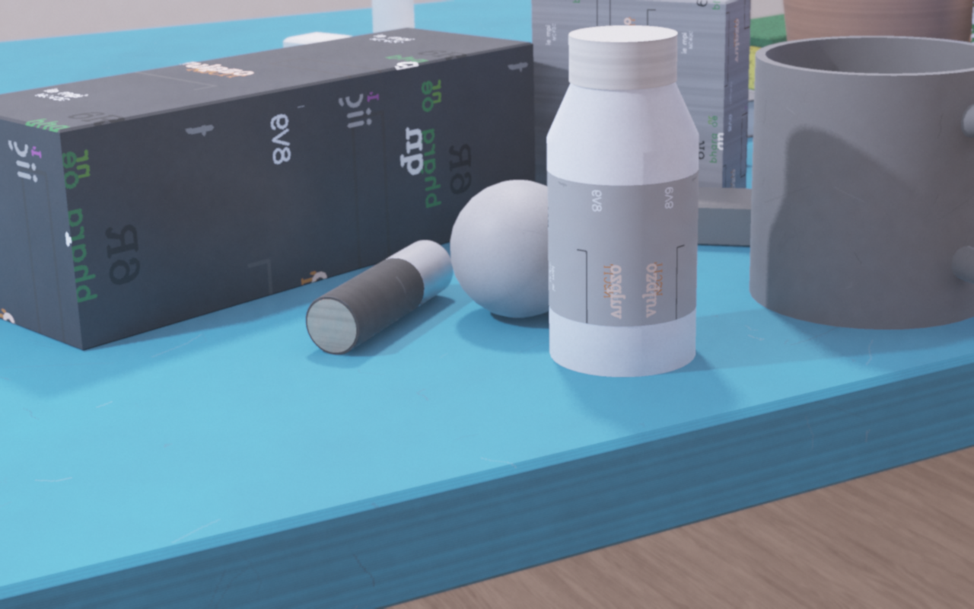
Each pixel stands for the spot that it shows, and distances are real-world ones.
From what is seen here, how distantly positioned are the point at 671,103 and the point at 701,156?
0.163 meters

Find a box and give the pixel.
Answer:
[247,174]

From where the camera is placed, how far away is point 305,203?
0.541m

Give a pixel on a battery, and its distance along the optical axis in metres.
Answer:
(378,297), 0.487 metres

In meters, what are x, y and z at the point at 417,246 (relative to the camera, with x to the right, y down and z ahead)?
(-0.023, -0.019, 0.525)

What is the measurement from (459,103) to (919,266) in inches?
7.16

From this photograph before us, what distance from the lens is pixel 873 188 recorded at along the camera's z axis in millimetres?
478

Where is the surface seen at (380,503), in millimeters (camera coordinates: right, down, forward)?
(-25, 47, 384)

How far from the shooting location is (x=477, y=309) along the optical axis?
1.704 feet

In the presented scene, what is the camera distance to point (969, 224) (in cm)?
48.8

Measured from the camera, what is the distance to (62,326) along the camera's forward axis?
494 millimetres

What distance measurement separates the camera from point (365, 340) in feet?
1.592

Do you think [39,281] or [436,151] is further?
[436,151]

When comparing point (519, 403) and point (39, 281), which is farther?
point (39, 281)

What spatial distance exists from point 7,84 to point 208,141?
48.8 centimetres

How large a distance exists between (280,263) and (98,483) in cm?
15.6

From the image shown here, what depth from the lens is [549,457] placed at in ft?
1.330

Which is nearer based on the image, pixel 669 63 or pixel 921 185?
pixel 669 63

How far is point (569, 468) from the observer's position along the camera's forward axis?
1.336ft
